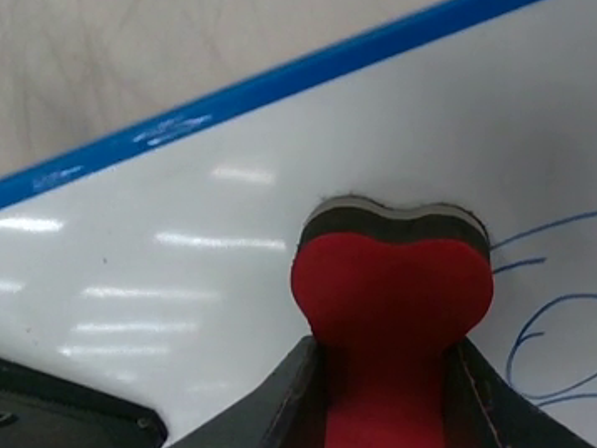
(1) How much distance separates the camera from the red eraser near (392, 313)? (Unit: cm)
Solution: Approx. 13.0 centimeters
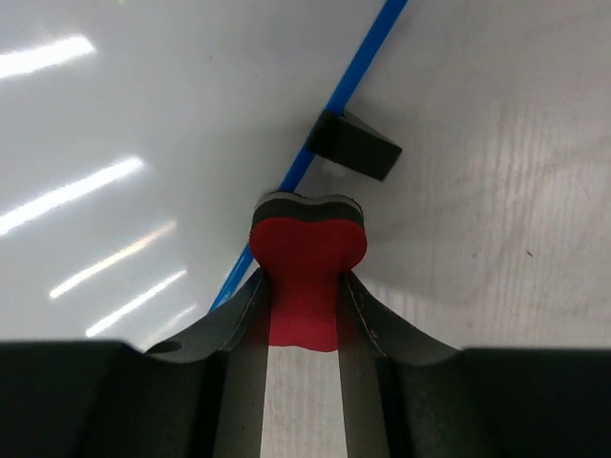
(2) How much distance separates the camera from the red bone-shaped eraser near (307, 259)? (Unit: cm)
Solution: Approx. 13.4 centimeters
